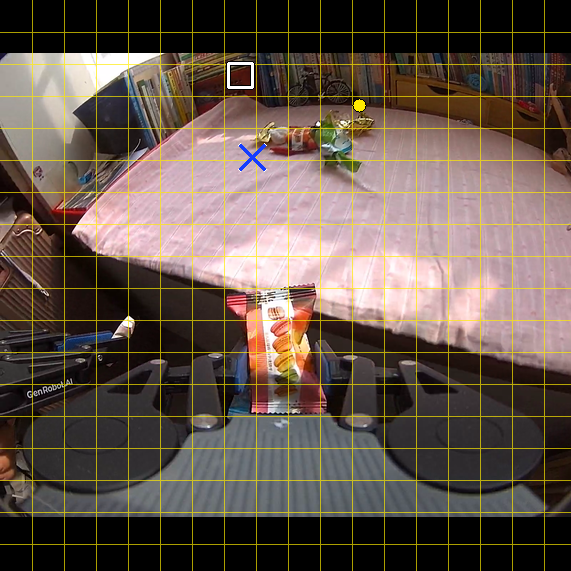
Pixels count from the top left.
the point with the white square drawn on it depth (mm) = 568
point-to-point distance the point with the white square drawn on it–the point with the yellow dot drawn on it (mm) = 336
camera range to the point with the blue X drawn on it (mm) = 439
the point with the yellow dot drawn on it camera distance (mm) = 565
